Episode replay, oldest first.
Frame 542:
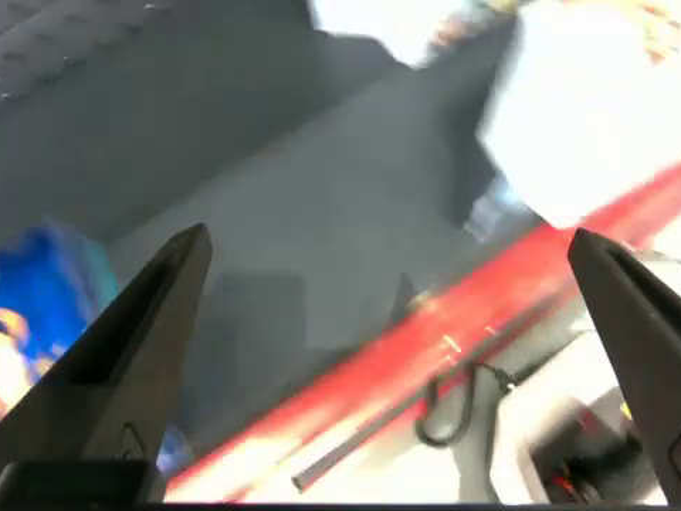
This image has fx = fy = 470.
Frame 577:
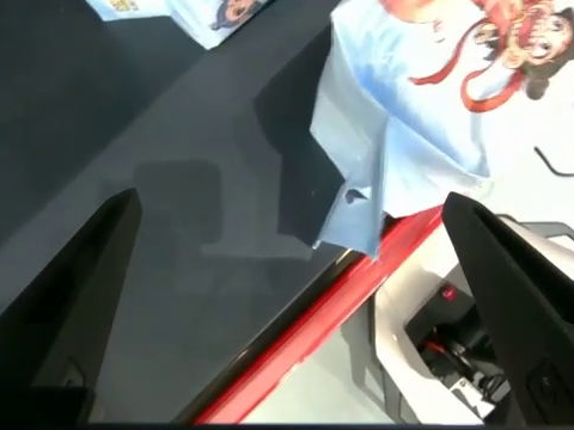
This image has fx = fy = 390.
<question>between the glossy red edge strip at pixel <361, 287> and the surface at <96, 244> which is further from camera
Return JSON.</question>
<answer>{"result": "glossy red edge strip at pixel <361, 287>"}</answer>
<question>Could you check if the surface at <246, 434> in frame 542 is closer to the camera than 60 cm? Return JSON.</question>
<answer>{"result": true}</answer>
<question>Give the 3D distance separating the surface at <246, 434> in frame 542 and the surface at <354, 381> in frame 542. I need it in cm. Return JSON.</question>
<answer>{"result_cm": 6.6}</answer>
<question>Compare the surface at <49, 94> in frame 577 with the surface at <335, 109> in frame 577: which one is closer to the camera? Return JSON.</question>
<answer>{"result": "surface at <335, 109> in frame 577"}</answer>
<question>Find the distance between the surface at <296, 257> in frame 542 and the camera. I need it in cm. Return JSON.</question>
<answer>{"result_cm": 28.4}</answer>
